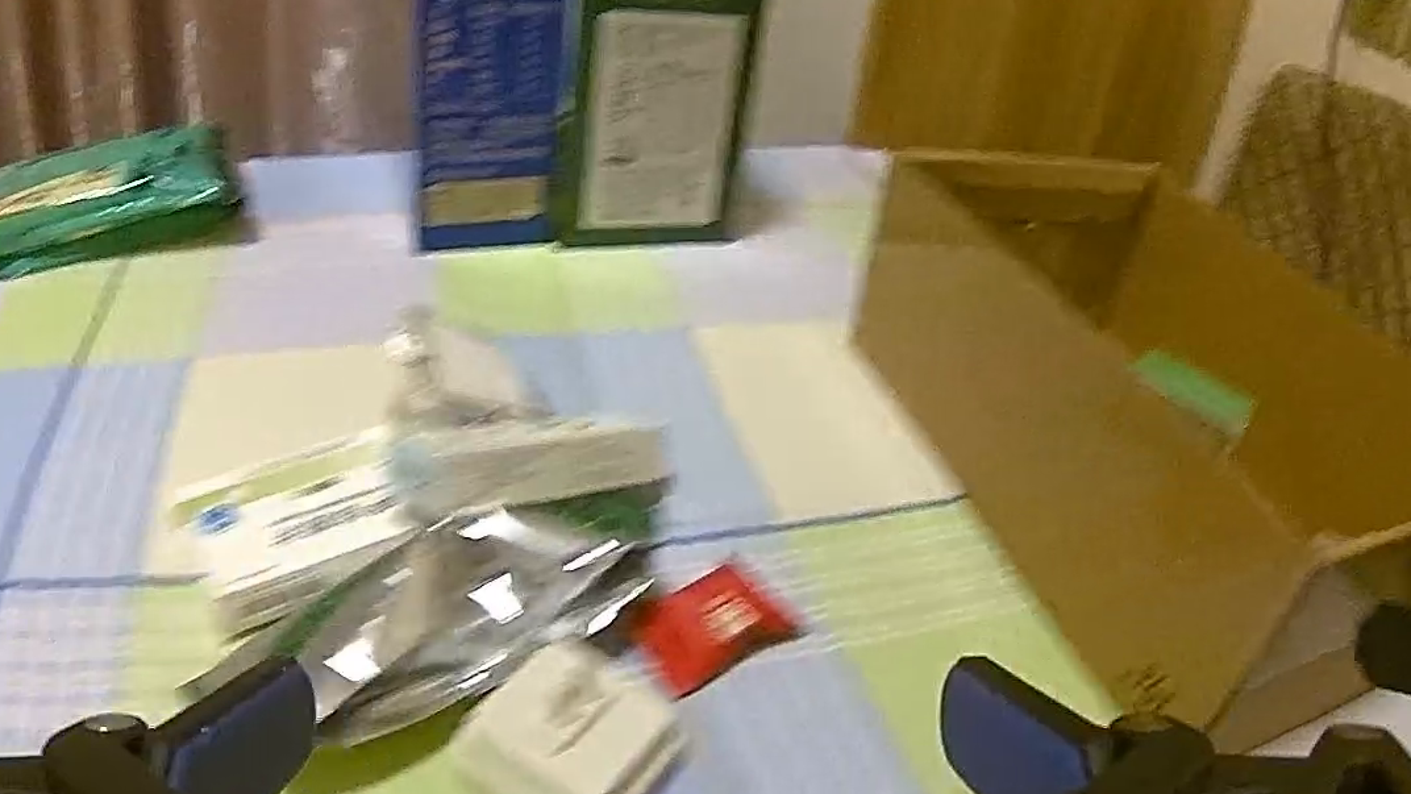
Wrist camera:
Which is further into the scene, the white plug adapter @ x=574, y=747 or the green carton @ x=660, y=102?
the green carton
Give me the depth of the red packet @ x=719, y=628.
37.9 cm
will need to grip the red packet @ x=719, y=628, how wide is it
3.9 cm
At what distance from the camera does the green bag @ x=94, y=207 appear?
56.2 cm
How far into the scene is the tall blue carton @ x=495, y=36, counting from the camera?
55.2 cm
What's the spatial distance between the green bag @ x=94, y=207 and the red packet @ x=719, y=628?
48.0 cm
